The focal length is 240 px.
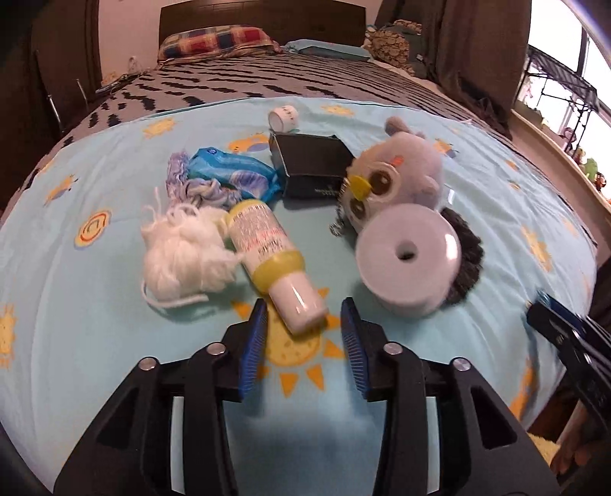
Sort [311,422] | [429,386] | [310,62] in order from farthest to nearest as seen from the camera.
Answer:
1. [310,62]
2. [311,422]
3. [429,386]

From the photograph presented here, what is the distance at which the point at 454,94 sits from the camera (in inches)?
32.89

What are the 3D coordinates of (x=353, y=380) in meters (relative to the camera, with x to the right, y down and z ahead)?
(0.023, 0.067, 0.102)

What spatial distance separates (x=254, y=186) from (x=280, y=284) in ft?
0.31

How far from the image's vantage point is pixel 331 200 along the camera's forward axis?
0.19m

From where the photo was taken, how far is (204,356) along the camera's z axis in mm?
70

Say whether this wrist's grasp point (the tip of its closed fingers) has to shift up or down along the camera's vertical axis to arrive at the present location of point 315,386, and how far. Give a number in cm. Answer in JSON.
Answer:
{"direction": "down", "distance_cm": 3.3}

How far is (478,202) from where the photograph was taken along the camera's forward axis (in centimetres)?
20.5

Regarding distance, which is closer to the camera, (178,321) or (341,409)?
(341,409)

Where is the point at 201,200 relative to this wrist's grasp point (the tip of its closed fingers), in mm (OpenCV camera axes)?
(-75, -68, 25)

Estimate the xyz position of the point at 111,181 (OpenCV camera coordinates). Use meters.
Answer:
(-0.217, -0.072, 0.188)

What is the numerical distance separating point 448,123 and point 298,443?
611 millimetres

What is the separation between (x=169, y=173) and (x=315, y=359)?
0.586 feet

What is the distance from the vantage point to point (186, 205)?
0.12 metres

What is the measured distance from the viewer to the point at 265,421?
0.283 ft

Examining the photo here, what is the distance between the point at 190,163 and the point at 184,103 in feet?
1.07

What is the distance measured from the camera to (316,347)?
0.11 meters

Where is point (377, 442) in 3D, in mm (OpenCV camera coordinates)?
(35, 95, 80)

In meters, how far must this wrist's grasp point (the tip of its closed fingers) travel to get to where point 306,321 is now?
0.03

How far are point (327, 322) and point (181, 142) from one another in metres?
0.27

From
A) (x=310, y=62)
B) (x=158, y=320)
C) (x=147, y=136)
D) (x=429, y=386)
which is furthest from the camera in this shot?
(x=310, y=62)

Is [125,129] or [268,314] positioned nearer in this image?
[268,314]

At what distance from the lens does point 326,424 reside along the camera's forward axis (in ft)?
0.29

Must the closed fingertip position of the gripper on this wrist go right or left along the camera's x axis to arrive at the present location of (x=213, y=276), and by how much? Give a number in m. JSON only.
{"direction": "left", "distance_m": 0.046}

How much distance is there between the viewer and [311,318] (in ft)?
0.34

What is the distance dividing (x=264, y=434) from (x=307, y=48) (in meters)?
1.55

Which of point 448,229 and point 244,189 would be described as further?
point 244,189
